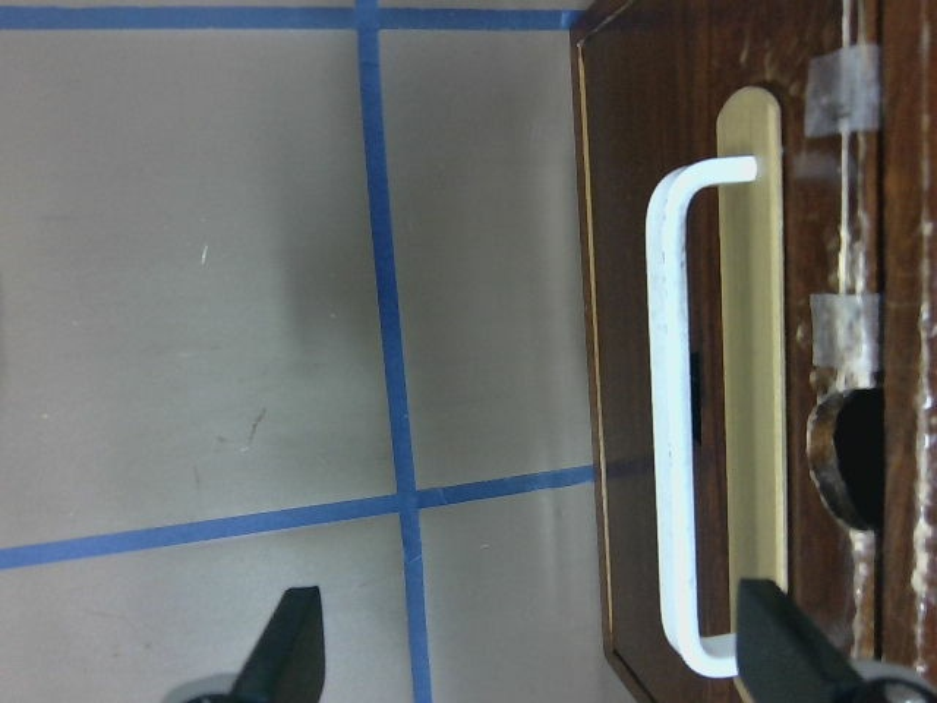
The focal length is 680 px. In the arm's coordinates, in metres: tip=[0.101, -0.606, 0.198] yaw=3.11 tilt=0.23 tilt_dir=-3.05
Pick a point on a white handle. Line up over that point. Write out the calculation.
White handle: at (707, 655)
Going straight down, the gripper lands at: (414, 436)
Gap right in the picture ≈ 0.075 m
Gap up in the picture ≈ -0.048 m
Picture right, in the arm's axes = (cos(yaw), sin(yaw)) = (cos(3.11), sin(3.11)) = (-1.000, 0.032)
Picture up, in the arm's axes = (-sin(yaw), cos(yaw)) = (-0.032, -1.000)
Move = gap right × picture right + gap up × picture up = 0.075 × (-1.000, 0.032) + (-0.048) × (-0.032, -1.000) = (-0.073, 0.050) m
Target = tip + move = (0.101, -0.606) + (-0.073, 0.050) = (0.028, -0.556) m
Distance to move = √((-0.073)² + 0.050²) = 0.088 m
Lined up to begin with (within 0.02 m)? 0.088 ≥ 0.02, so no
